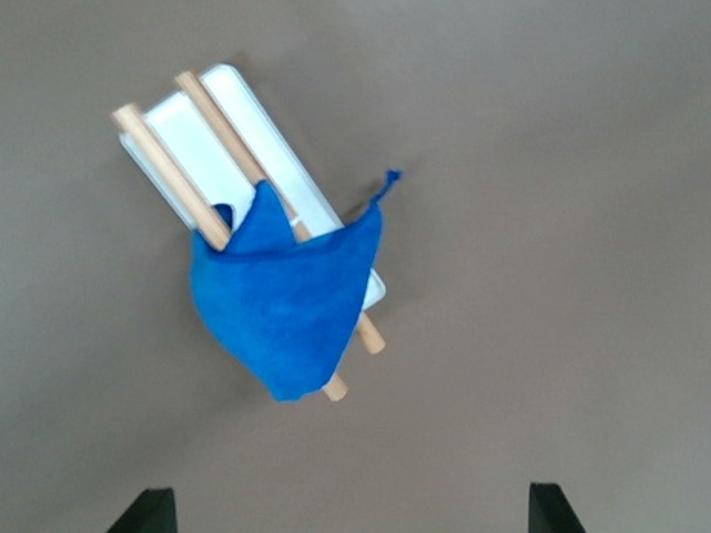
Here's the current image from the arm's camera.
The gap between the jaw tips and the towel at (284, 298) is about 24 centimetres.
